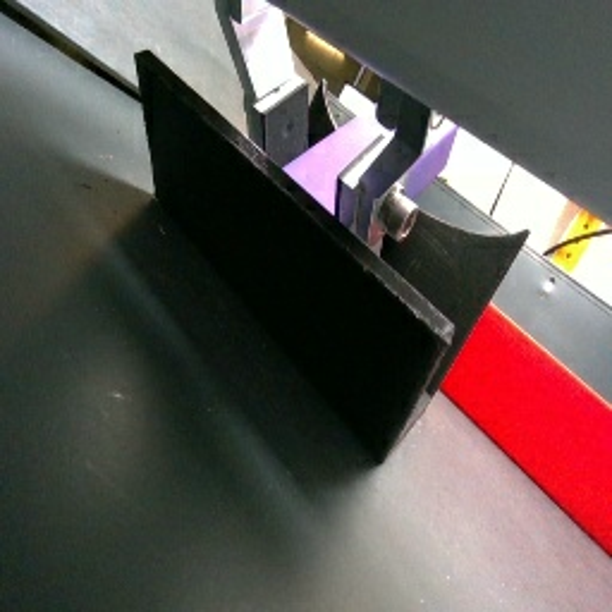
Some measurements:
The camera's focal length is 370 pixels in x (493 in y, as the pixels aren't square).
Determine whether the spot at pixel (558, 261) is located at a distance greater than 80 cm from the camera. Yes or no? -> no
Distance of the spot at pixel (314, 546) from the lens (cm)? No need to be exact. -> 7 cm
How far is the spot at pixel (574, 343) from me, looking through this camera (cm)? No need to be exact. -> 50 cm
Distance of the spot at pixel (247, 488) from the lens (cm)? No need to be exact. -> 7 cm
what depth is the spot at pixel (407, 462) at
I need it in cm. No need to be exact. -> 12 cm
